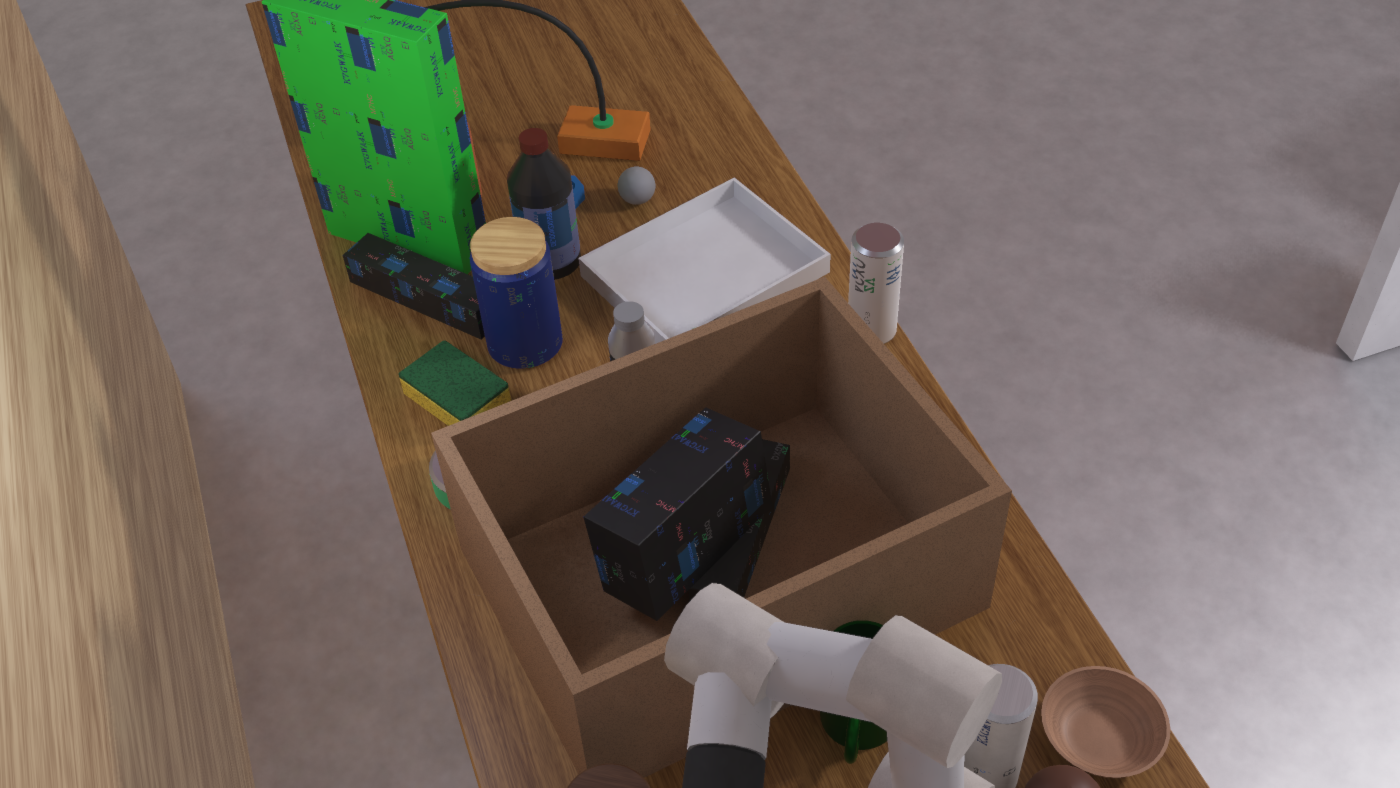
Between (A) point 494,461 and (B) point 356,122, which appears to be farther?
(B) point 356,122

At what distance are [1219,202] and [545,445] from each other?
181.6 centimetres

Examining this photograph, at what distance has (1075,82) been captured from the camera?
3.012 m

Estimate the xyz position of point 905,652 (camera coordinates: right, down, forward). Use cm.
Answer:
(12.9, 16.2, 93.1)

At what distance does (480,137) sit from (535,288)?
429 mm

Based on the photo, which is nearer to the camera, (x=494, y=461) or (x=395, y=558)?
(x=494, y=461)

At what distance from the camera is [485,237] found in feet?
4.917

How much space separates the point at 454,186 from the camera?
5.248 ft

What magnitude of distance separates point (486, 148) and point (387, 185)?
0.239 metres

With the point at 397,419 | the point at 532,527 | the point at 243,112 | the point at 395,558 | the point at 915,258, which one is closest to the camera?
the point at 532,527

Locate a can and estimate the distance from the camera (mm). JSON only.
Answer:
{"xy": [876, 277], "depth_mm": 1507}

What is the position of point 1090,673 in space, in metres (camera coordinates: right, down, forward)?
(0.336, 0.240, 1.276)

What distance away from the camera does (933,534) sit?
1.215 metres

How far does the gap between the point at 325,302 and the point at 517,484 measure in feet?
4.558

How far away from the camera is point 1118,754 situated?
49.06 inches

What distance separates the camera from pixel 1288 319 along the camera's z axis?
8.317 feet

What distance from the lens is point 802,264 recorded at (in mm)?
1672

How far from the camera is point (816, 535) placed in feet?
4.639
